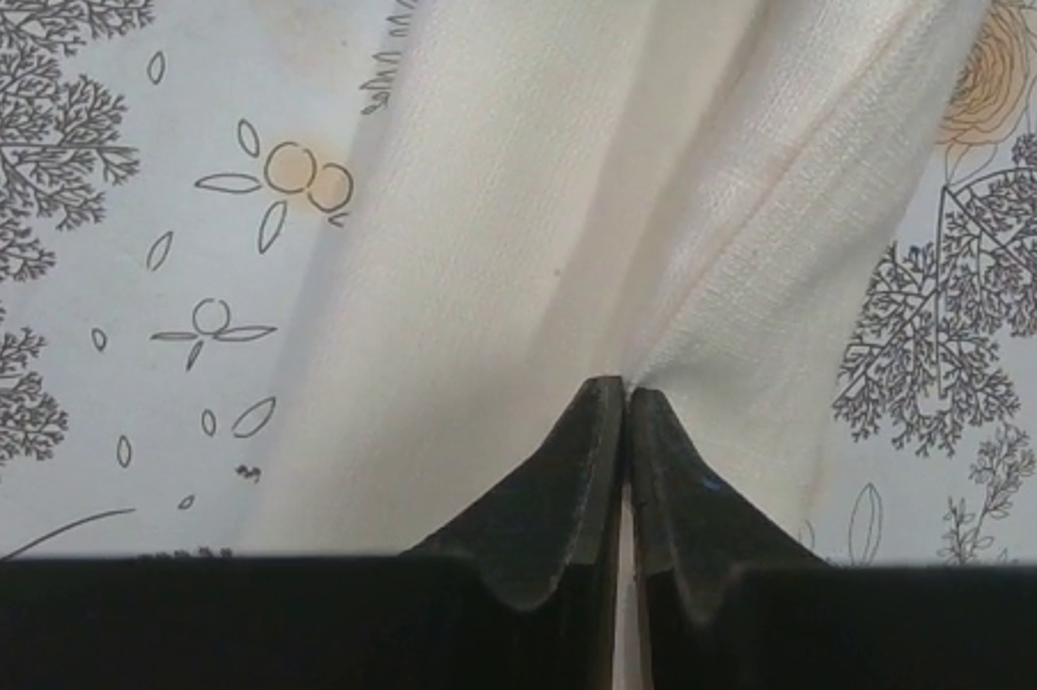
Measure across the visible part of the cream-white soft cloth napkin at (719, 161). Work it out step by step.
Physical size ≈ 9.3 cm
Edge pixels: (402, 72), (897, 211)
Size in pixels = √((897 − 402)² + (211 − 72)²) = 514 px
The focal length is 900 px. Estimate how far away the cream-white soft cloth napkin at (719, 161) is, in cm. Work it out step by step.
Depth = focal length × physical size / size in pixels = 900 × 9.3 / 514 = 16.3 cm
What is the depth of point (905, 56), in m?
0.14
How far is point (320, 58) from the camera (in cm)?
16.8
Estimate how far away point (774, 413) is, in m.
0.16
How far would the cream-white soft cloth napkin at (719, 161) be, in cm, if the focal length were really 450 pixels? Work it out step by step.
Depth = focal length × physical size / size in pixels = 450 × 9.3 / 514 = 8.1 cm
